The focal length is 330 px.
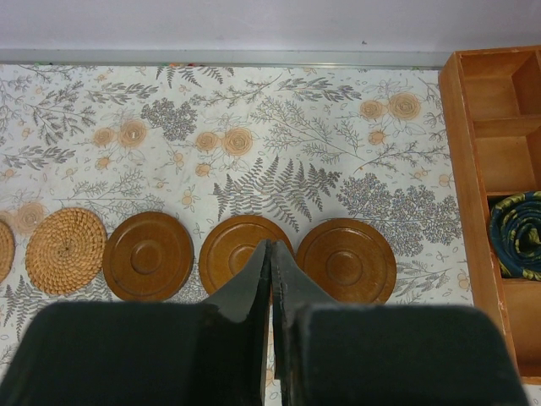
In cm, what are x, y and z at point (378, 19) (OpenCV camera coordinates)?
(12.7, -22.7, 39.6)

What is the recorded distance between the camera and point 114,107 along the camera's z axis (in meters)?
0.458

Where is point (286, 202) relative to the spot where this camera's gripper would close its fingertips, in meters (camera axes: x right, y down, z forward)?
(0.017, -0.024, 0.248)

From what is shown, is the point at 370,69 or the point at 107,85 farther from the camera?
the point at 107,85

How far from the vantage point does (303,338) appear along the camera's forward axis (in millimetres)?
36

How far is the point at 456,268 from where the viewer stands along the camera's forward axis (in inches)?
14.10

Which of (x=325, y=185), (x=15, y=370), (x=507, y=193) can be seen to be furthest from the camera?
(x=325, y=185)

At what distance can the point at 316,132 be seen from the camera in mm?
417

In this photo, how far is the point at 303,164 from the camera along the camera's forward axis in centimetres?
40.8

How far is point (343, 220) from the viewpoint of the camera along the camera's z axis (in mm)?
374

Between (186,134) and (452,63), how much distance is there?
334 millimetres

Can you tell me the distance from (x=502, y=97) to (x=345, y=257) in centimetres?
28.0

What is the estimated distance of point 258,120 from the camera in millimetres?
430

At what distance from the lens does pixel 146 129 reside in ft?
1.455

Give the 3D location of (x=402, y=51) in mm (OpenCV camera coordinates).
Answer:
(174, -209, 441)

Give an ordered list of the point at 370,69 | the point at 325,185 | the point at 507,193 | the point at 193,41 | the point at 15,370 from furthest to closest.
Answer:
the point at 193,41, the point at 370,69, the point at 325,185, the point at 507,193, the point at 15,370

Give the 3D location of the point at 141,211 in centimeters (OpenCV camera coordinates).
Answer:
(-16.5, 0.6, 41.3)

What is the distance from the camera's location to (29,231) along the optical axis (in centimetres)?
42.1

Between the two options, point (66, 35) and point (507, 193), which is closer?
point (507, 193)

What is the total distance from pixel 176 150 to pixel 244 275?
1.187 ft

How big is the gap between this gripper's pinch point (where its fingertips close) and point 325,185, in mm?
260

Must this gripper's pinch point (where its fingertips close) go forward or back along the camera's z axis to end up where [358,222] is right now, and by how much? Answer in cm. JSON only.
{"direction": "forward", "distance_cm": 22.2}

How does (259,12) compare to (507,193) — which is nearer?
(507,193)

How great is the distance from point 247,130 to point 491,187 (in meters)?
0.297

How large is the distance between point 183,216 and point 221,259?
0.074m

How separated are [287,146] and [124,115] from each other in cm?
23.2

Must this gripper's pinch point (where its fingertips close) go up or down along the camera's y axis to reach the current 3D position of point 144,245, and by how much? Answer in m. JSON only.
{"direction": "down", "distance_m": 0.028}
